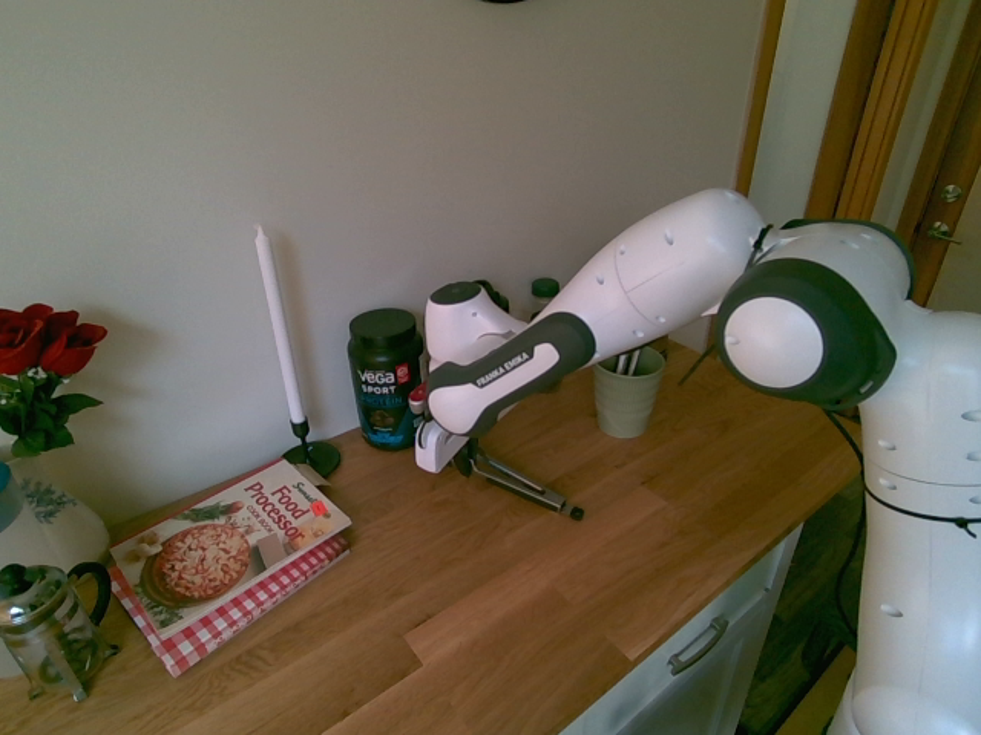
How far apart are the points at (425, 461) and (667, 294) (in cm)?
45.8
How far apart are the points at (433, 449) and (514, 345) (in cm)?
27.7
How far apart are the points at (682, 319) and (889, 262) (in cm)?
16.6
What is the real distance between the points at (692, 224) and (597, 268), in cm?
10.7
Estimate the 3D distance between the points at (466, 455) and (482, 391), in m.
0.302
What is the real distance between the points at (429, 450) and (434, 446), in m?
0.011
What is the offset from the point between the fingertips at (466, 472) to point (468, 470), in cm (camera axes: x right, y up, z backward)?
0.3, 0.7, 2.5
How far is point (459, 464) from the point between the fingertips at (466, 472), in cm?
2.9
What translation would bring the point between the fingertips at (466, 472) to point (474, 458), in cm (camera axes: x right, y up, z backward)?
1.3, 2.6, 2.1
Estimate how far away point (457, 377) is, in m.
0.699
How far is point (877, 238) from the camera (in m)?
0.479
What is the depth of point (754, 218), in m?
0.510
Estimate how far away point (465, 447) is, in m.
0.950
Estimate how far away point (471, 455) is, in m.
0.978
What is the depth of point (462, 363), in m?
0.721
